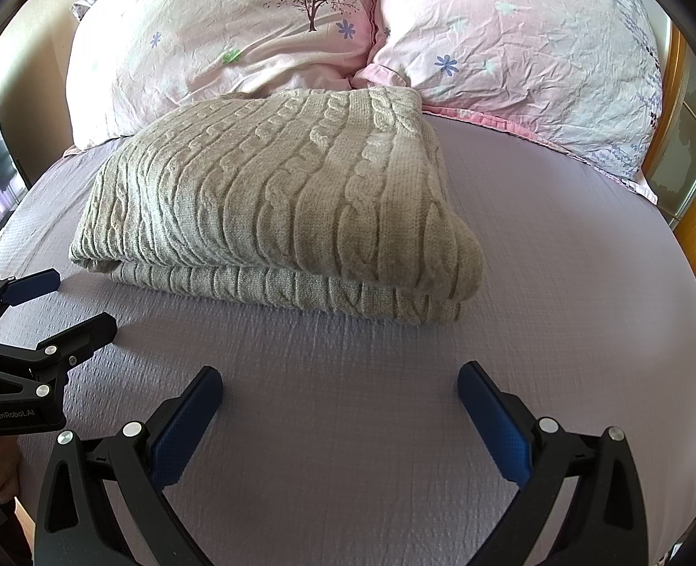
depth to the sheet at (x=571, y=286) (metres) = 0.143
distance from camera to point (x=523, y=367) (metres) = 0.115
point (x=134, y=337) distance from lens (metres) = 0.120
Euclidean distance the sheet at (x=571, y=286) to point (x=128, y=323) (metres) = 0.272
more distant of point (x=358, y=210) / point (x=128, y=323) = point (x=128, y=323)
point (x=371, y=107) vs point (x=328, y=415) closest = point (x=328, y=415)
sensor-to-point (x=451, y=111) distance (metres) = 0.276
